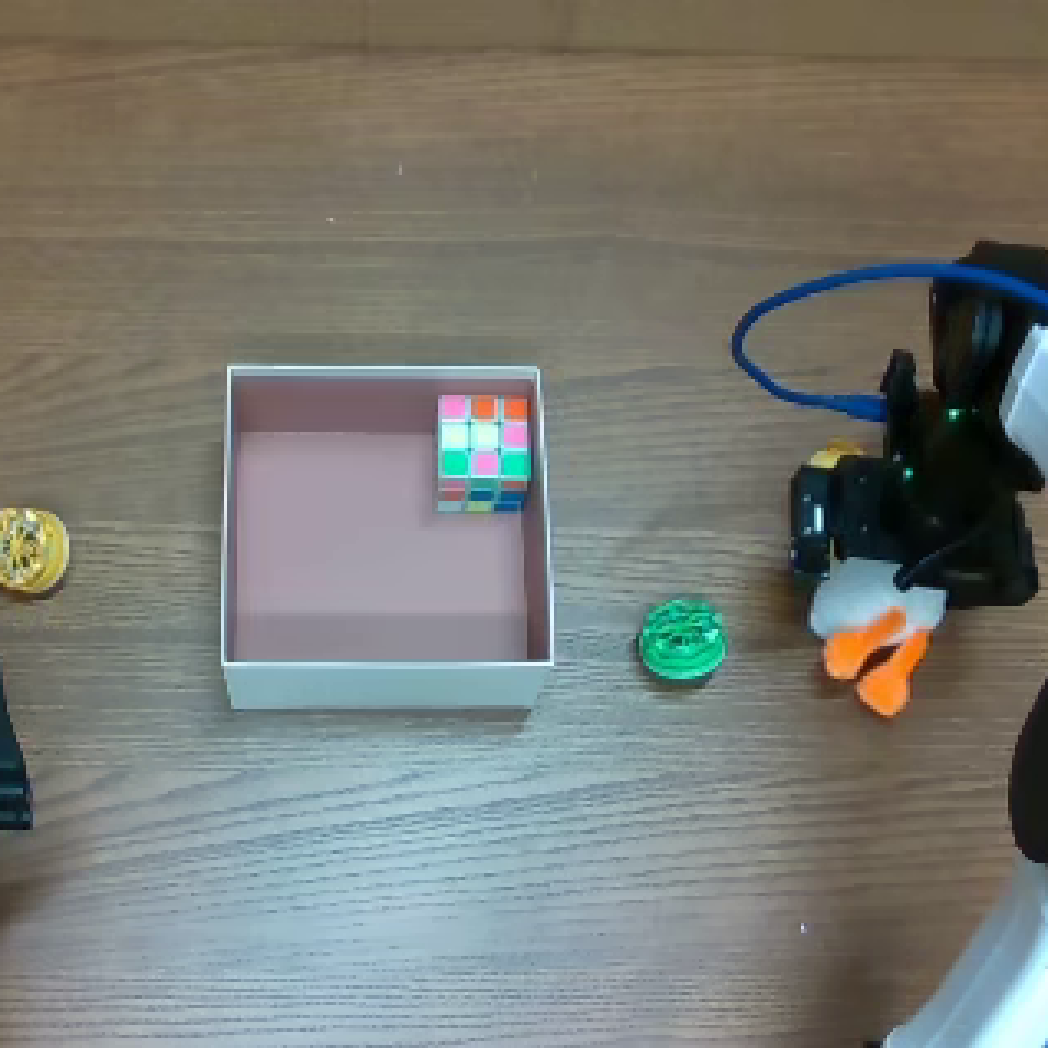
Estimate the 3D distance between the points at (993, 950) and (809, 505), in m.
0.318
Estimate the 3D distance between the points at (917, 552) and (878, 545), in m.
0.022
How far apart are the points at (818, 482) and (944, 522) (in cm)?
8.9
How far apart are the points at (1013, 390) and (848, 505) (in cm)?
17.5
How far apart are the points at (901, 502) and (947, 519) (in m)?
0.029
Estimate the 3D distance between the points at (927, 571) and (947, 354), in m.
0.161
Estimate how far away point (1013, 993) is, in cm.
60.1
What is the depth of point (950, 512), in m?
0.795
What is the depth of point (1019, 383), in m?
0.670
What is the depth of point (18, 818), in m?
0.749
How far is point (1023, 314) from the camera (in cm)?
67.3
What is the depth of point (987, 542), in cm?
84.2
